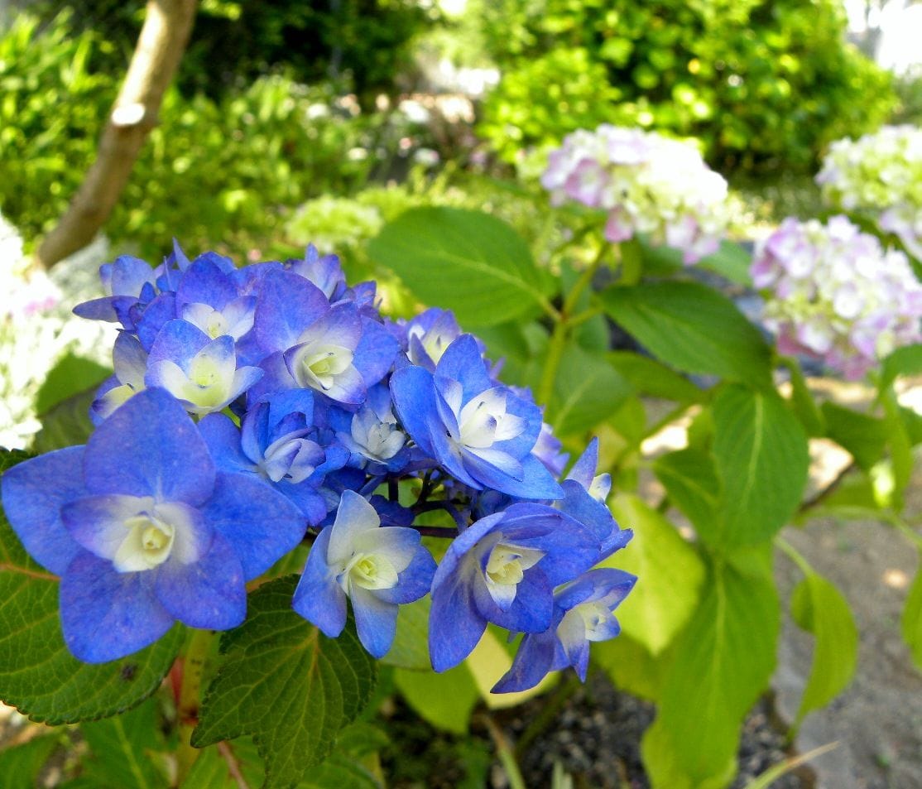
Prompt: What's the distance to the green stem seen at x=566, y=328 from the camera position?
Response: roughly 26.5 in

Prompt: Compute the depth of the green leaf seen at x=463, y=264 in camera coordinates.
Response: roughly 26.1 in

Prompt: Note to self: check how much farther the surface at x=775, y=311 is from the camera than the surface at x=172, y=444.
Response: roughly 12.6 in

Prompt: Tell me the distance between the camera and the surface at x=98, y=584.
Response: roughly 13.2 in

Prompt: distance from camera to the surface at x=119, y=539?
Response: roughly 13.1 in

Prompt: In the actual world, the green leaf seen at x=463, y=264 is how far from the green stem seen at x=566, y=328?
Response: roughly 2.8 in

